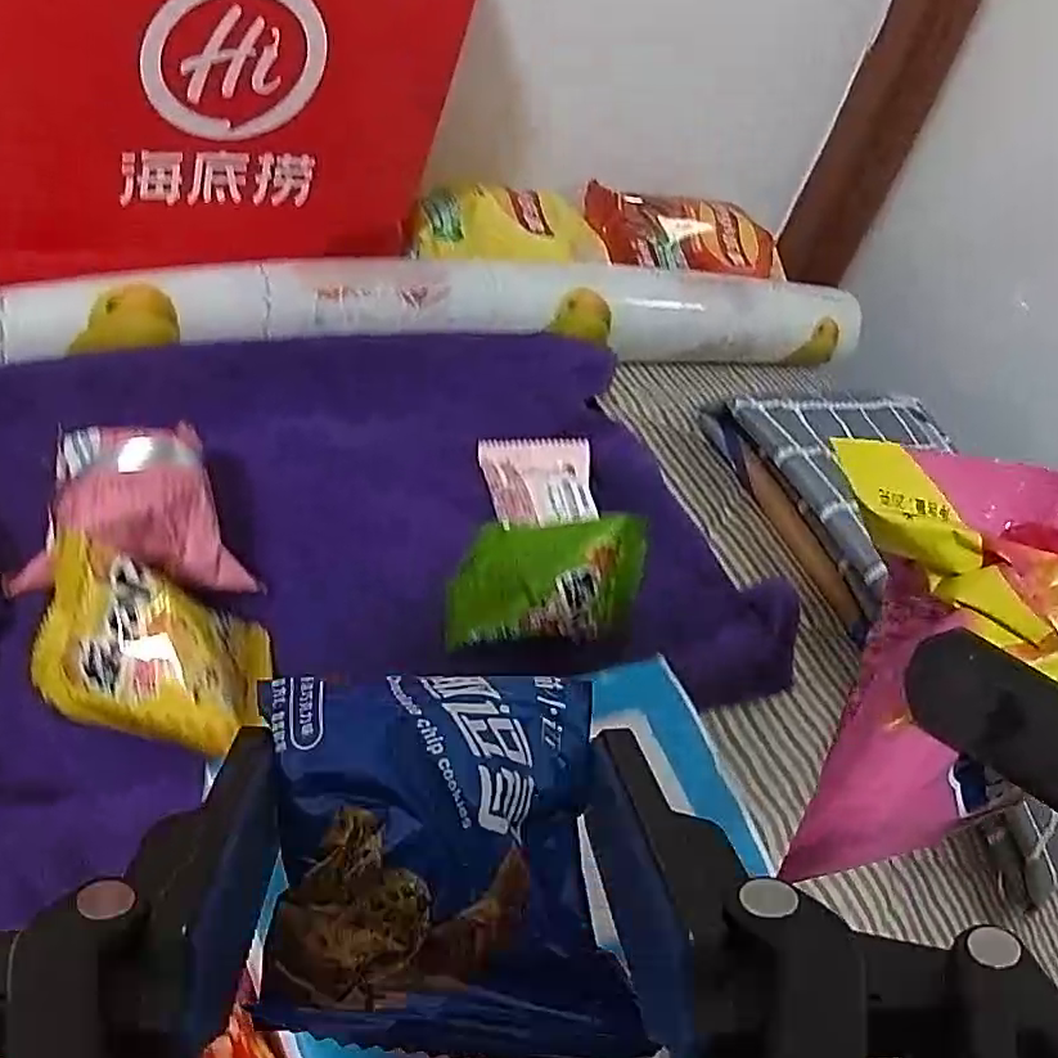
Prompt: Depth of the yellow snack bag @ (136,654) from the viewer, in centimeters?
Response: 22.6

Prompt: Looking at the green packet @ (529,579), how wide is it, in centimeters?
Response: 4.4

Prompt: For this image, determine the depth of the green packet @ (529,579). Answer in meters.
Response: 0.295

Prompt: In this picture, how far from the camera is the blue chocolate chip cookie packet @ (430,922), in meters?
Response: 0.097

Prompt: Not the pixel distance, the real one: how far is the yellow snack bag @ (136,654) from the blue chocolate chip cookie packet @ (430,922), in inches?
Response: 6.2

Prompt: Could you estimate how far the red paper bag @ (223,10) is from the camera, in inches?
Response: 10.8

